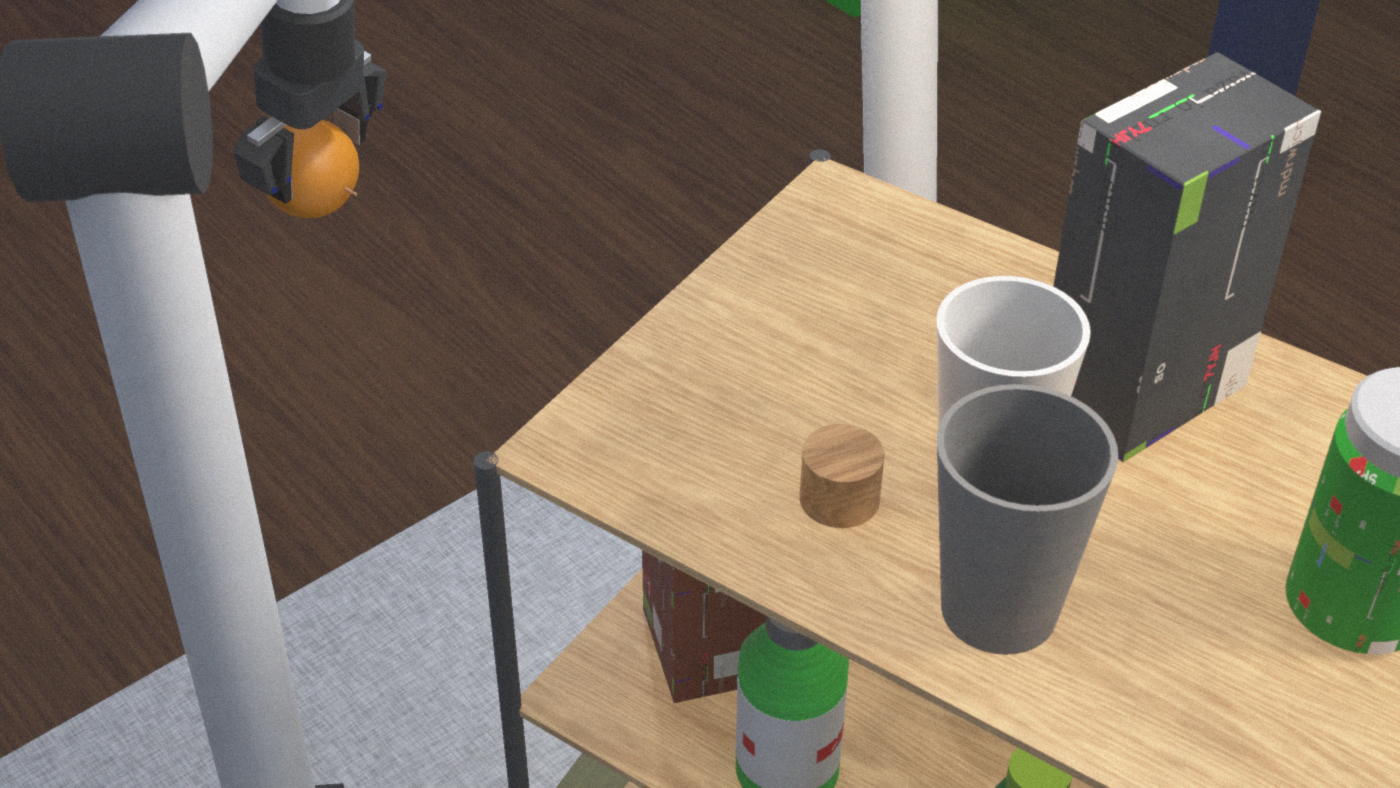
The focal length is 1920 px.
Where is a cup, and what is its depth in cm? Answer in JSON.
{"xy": [1013, 544], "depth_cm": 78.7}
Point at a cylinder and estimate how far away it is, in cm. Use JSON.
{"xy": [841, 475], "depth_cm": 88.5}
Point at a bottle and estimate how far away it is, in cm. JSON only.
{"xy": [789, 710], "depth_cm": 95.8}
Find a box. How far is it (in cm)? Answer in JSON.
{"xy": [1179, 241], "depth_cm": 84.5}
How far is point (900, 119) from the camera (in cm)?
125.3
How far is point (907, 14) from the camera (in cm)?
121.1
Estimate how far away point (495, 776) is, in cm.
127.0
